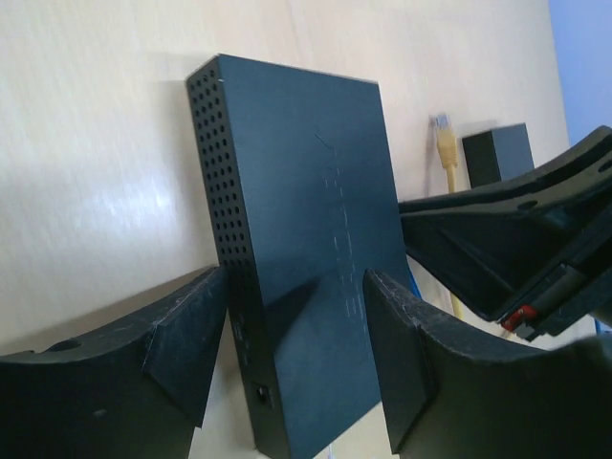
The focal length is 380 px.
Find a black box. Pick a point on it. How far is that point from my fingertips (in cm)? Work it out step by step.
Where the fingertips would meet: at (293, 275), depth ≈ 14.9 cm
Black box: at (294, 148), depth ≈ 14.7 cm
Ahead = object depth - fingertip depth = 14.7 - 14.9 = -0.2 cm
Right of the fingertips ≈ 0.0 cm
Down from the fingertips ≈ -5.0 cm
Straight-line distance = √(ahead² + right² + down²) = √((-0.2)² + 0.0² + (-5.0)²) = 5.0 cm
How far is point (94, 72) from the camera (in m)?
0.122
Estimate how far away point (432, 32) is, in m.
0.294
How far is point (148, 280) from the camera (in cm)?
13.0
